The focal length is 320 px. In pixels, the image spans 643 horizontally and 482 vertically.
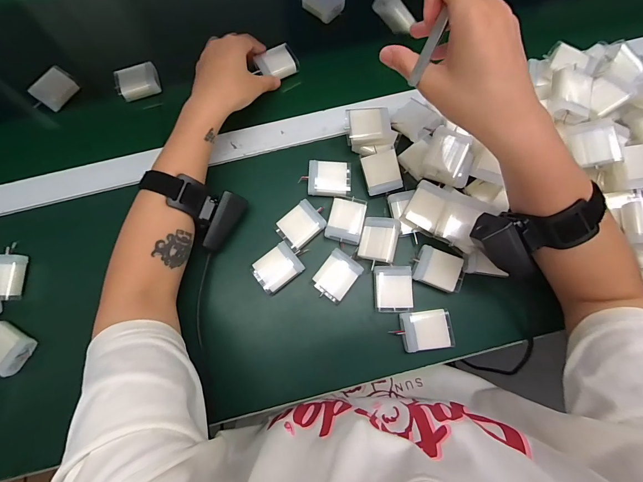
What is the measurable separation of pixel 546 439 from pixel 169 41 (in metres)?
1.721

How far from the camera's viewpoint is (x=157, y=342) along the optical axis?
0.824ft

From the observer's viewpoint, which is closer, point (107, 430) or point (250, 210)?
point (107, 430)

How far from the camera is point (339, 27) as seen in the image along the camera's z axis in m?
1.221

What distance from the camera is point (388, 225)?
0.358m

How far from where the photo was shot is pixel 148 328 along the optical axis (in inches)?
10.20

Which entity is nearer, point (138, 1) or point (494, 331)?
point (494, 331)

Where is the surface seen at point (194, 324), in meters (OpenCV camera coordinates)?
(-0.138, 0.090, 0.345)

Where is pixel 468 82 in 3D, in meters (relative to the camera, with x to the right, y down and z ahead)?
(0.106, -0.115, 0.230)

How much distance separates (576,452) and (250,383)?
0.290 meters

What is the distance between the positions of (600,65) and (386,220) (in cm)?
31.6

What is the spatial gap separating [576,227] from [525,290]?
11.0 cm

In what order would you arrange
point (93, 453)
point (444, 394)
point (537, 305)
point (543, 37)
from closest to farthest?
point (93, 453) < point (537, 305) < point (444, 394) < point (543, 37)

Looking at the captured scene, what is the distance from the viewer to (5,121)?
28.80 inches

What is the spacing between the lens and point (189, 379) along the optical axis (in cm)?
25.6

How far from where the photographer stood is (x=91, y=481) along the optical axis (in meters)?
0.175

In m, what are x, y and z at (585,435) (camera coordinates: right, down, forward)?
(0.194, 0.143, 0.234)

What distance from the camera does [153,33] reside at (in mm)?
1368

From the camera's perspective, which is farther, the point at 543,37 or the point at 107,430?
the point at 543,37

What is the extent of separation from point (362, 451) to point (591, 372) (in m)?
0.192

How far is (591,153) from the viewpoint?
0.340 meters

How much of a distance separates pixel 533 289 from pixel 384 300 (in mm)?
161

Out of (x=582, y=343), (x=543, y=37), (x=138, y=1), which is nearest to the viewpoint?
(x=582, y=343)
